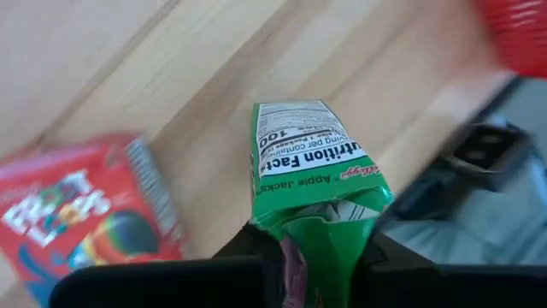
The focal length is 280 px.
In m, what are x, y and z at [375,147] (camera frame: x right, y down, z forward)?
(0.080, -0.008, 0.221)

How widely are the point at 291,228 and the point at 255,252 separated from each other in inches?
0.56

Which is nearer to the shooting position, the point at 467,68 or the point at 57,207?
the point at 57,207

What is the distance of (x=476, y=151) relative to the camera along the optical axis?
0.224 m

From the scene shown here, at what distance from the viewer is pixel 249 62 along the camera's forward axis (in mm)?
176

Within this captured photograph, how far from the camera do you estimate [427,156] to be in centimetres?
23.8

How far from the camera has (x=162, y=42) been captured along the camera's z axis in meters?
0.159

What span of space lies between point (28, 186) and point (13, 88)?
0.057 metres

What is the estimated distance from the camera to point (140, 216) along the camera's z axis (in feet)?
0.486

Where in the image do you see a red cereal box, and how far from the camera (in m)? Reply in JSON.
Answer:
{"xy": [78, 215], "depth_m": 0.140}

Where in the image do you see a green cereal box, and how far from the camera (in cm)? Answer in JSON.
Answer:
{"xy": [316, 168], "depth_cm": 8.5}

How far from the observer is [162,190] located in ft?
0.575

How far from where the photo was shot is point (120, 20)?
0.494ft

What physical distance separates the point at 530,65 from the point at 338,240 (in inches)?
10.49

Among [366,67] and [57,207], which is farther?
[366,67]

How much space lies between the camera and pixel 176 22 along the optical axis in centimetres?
15.8

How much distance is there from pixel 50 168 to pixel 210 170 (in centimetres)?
8.6

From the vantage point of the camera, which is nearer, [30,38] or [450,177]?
[30,38]

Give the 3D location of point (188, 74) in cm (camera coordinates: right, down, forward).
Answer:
(-5.3, -5.0, 16.8)
